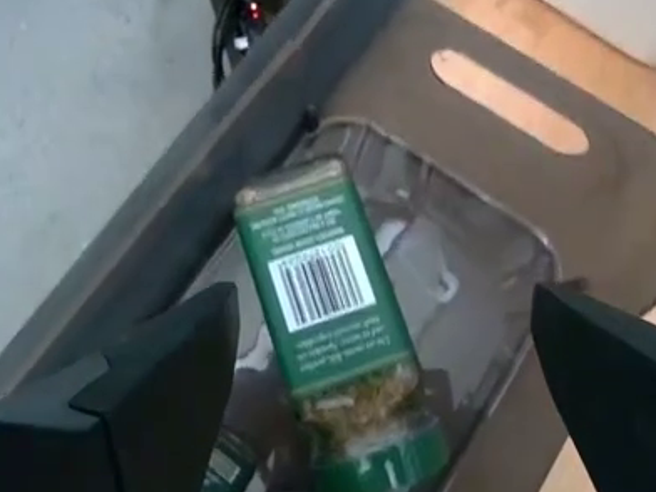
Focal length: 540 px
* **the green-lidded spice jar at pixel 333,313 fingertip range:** 58 mm
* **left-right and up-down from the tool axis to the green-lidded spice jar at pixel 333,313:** left by 10 mm, down by 28 mm
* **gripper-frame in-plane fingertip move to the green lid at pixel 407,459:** right by 12 mm, down by 68 mm
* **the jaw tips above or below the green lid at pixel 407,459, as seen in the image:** above
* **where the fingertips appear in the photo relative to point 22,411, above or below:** above
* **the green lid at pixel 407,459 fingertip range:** 76 mm
